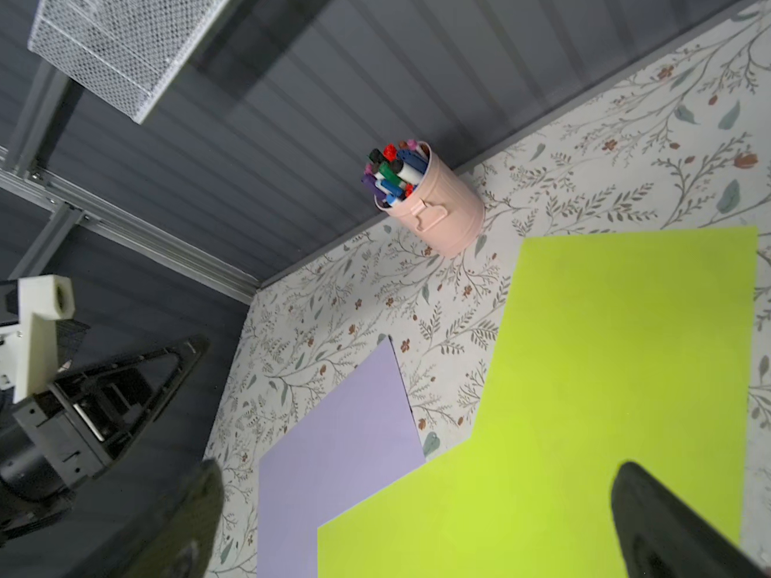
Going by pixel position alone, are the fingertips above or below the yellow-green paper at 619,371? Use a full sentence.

The fingertips appear below the yellow-green paper at 619,371 in the 2D image.

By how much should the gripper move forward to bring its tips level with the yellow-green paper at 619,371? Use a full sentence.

Along the gripper's pointing direction, the yellow-green paper at 619,371 lies ahead of the fingertips by 19.6cm.

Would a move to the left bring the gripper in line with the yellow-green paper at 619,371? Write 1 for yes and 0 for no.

0

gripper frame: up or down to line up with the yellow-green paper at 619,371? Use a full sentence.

For pointing at the yellow-green paper at 619,371, the required vertical shift in the tool frame is down.

